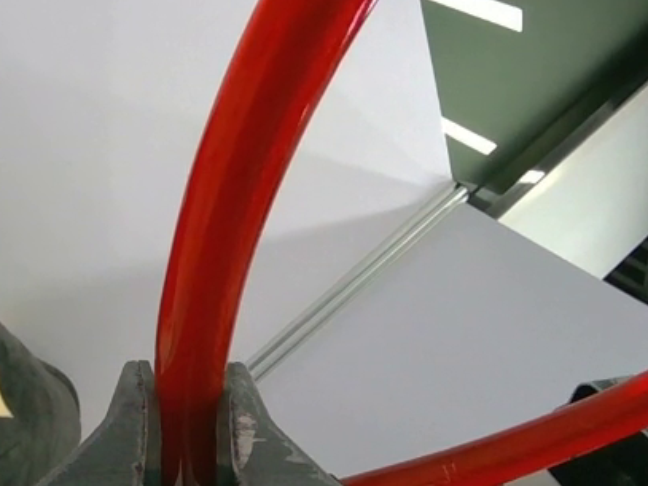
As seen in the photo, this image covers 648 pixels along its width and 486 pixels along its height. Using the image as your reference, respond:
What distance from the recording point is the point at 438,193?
1.24 meters

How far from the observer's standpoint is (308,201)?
102.4cm

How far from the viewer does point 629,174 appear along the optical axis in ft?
6.65

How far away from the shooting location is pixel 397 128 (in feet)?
3.53

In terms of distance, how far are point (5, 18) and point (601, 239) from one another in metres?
1.93

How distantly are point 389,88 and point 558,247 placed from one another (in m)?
1.12

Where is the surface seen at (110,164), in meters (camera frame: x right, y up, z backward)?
(-0.244, 0.090, -0.767)

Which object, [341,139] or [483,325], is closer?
[341,139]

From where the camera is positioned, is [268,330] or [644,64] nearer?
[268,330]

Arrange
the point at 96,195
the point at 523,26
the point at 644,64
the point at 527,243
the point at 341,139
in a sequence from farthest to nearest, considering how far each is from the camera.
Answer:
1. the point at 644,64
2. the point at 523,26
3. the point at 527,243
4. the point at 341,139
5. the point at 96,195

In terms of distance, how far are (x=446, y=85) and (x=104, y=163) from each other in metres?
0.86

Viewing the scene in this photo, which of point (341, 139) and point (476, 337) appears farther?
point (476, 337)

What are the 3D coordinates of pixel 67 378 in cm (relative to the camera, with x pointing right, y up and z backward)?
(-34.3, -18.1, -87.4)

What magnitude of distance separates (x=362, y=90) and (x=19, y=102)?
0.48 m

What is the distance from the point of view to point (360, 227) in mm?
1142

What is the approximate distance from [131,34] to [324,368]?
0.61 meters

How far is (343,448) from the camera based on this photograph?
1.02 m

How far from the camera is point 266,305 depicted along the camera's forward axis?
1.08 meters

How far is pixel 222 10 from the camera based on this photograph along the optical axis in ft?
2.53

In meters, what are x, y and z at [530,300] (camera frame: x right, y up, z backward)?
(0.307, -0.089, -1.109)

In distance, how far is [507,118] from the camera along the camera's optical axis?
1.61 m

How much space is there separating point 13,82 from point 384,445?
702mm

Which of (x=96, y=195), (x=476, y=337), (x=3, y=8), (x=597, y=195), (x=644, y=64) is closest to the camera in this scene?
(x=3, y=8)
